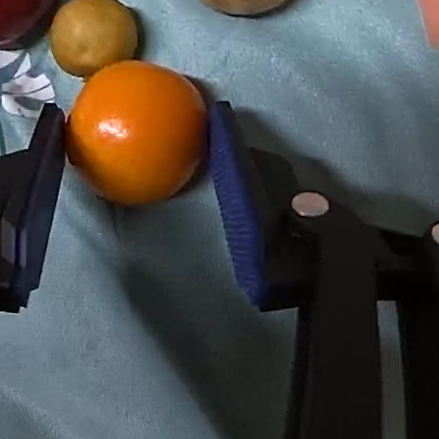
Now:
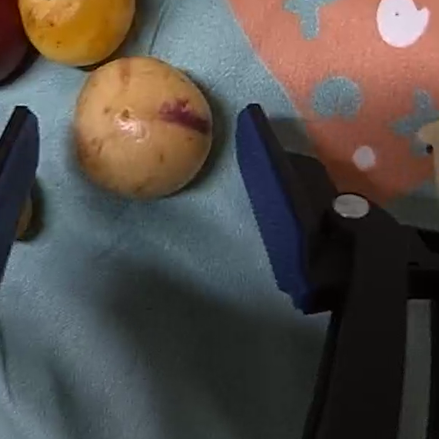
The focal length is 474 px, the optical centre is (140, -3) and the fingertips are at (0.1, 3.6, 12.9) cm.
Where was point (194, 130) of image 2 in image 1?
out of view
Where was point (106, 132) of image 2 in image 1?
out of view
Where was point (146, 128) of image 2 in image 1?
out of view
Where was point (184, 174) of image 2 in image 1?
out of view
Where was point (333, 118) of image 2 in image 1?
out of view
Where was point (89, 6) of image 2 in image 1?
out of view
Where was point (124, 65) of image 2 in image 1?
out of view
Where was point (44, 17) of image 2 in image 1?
out of view
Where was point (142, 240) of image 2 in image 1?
[249, 56]
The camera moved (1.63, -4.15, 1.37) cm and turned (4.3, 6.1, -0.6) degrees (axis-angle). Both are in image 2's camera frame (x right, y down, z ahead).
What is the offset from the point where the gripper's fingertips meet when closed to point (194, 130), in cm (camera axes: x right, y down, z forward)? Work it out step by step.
Same point in image 1: out of view, so can't triangulate
Estimated depth ≈ 11.8 cm
Right of the camera = (x - centre x) × depth / focal length = (194 - 140) × 11.8 / 474 = 1.3 cm
Down from the camera = (y - centre y) × depth / focal length = (130 - (-3)) × 11.8 / 474 = 3.3 cm
Offset = (right, down, depth) - fingertips = (1.3, 3.3, 11.8) - (0.1, 3.6, 12.9) = (1.2, -0.3, -1.1) cm
Is that point where the fingertips would close? yes
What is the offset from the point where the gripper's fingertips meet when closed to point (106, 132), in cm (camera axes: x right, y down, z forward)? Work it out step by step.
Same point in image 1: out of view, so can't triangulate
Estimated depth ≈ 11.9 cm
Right of the camera = (x - centre x) × depth / focal length = (106 - 140) × 11.9 / 474 = -0.9 cm
Down from the camera = (y - centre y) × depth / focal length = (132 - (-3)) × 11.9 / 474 = 3.4 cm
Offset = (right, down, depth) - fingertips = (-0.9, 3.4, 11.9) - (0.1, 3.6, 12.9) = (-1.0, -0.2, -1.0) cm
Is that point where the fingertips would close? yes
